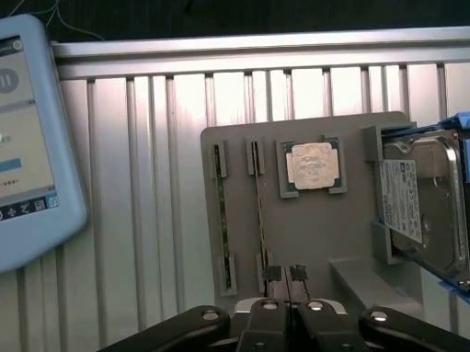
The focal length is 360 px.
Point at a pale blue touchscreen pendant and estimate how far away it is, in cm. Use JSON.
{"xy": [2, 130], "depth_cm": 33.3}
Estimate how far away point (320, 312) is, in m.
0.10
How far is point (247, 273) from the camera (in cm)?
35.4
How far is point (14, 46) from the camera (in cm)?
33.7
